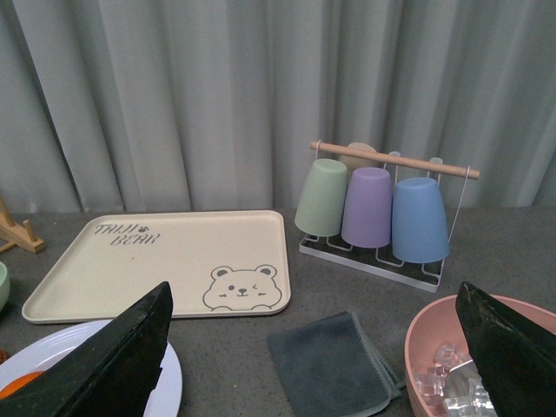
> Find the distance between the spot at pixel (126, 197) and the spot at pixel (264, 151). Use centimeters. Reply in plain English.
The segment joining the spot at pixel (126, 197) and the spot at pixel (264, 151) has a length of 31.7 centimeters.
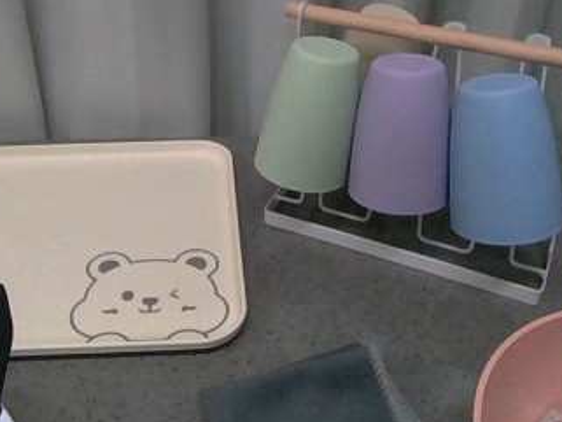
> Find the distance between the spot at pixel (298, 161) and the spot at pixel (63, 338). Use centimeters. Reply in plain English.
The segment joining the spot at pixel (298, 161) and the spot at pixel (63, 338) has a length of 22.0 centimeters.
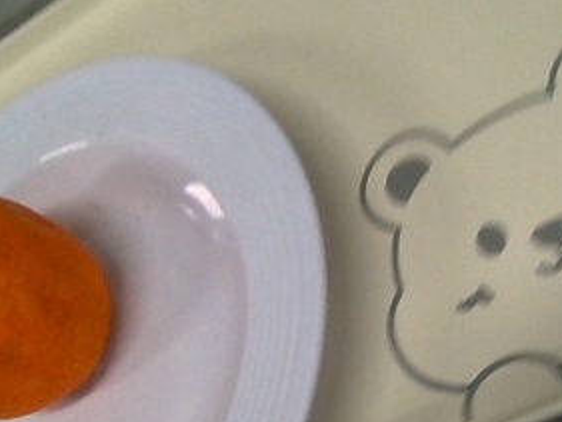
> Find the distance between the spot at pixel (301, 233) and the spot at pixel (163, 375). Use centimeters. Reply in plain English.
The segment joining the spot at pixel (301, 233) and the spot at pixel (163, 375) has a length of 8.0 centimeters.
